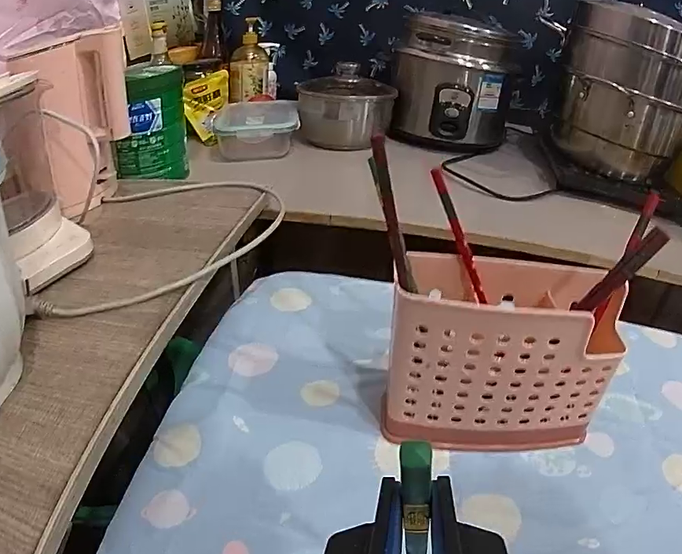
Say how far the point at [396, 121] is from the pink utensil basket seen at [493, 374]. Report lengths in centimetres.
=> 69.9 centimeters
Is the steel steamer pot seen at [635, 91] nearer to the point the photo was taken from than the pink utensil basket seen at [493, 374]? Write 1 for yes and 0 for no.
=> 0
Camera-to-rice cooker seen at [454, 91] range, in centimetres?
=> 82.1 centimeters
